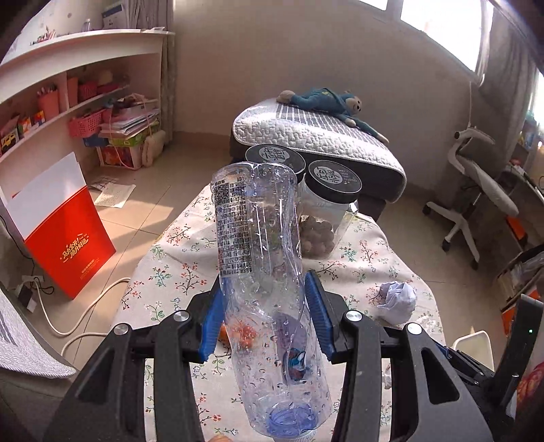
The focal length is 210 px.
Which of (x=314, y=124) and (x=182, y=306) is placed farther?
(x=314, y=124)

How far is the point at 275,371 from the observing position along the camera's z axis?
9.2cm

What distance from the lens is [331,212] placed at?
0.313 m

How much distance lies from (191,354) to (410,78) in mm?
1387

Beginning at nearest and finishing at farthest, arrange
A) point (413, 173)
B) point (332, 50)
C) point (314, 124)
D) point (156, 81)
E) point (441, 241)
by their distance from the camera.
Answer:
1. point (314, 124)
2. point (332, 50)
3. point (156, 81)
4. point (441, 241)
5. point (413, 173)

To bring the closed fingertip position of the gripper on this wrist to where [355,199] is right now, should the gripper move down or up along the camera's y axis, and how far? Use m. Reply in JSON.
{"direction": "up", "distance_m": 0.075}

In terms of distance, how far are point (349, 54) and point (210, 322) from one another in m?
1.231

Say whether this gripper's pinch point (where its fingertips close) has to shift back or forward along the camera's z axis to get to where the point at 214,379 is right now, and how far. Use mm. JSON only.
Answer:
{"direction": "forward", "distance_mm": 82}

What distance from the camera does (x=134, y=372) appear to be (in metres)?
0.050

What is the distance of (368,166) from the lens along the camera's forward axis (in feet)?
1.796

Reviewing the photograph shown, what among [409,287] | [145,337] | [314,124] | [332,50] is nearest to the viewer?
[145,337]

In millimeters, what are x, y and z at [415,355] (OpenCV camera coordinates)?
(51, 45, 48)

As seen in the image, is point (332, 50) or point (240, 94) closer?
point (332, 50)

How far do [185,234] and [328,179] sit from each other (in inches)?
10.81

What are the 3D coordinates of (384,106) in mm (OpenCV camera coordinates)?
(660, -670, 915)

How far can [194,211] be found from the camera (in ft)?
1.405

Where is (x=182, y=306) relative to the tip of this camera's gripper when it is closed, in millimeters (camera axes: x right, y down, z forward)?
(-128, 88, 150)

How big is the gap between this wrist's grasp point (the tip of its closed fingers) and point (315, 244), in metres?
0.267

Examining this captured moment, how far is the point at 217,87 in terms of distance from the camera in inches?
38.01

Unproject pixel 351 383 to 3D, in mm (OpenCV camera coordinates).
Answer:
(24, 46, 45)

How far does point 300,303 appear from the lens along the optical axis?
0.350 feet

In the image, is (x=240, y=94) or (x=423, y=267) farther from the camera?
(x=240, y=94)

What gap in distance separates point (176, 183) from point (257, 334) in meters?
0.953

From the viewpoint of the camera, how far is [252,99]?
100.7 cm

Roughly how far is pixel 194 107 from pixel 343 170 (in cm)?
110.0

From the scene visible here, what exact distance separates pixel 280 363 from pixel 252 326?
0.027 m

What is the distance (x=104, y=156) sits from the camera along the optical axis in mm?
905
